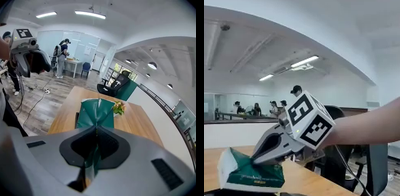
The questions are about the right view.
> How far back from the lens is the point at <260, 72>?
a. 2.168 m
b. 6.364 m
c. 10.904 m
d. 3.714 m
b
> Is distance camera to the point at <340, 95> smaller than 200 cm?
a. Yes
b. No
b
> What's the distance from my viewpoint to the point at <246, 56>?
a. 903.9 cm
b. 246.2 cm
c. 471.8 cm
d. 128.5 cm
c
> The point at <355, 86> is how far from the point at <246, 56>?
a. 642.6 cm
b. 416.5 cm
b
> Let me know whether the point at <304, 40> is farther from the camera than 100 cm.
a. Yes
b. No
a
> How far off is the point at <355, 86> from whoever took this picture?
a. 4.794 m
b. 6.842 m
a
